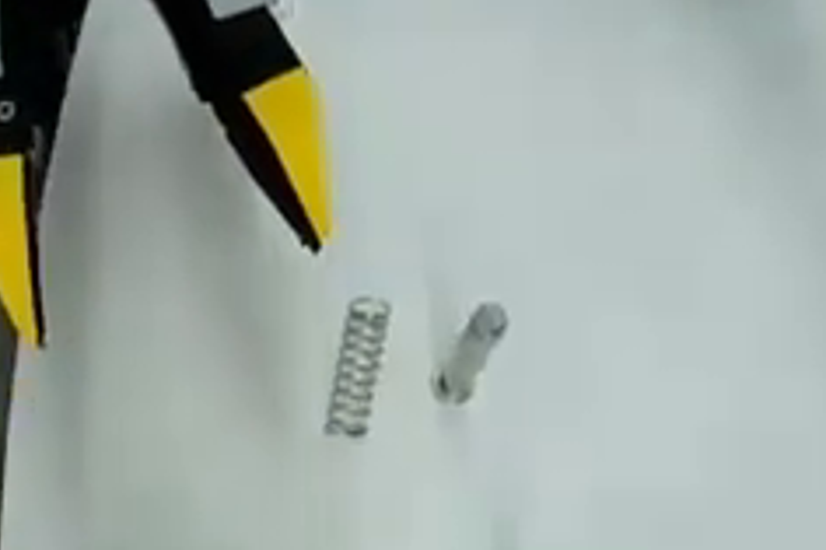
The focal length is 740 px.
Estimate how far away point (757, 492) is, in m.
0.27
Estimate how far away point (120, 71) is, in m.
0.34
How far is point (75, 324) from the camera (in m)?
0.28
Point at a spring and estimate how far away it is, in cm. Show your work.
Pixel: (369, 317)
Edges: (344, 436), (372, 298)
Size in the image = √((372 - 344)² + (436 - 298)²) = 141 px
Physical size ≈ 5.5 cm
Depth = focal length × physical size / size in the image = 740 × 5.5 / 141 = 28.9 cm
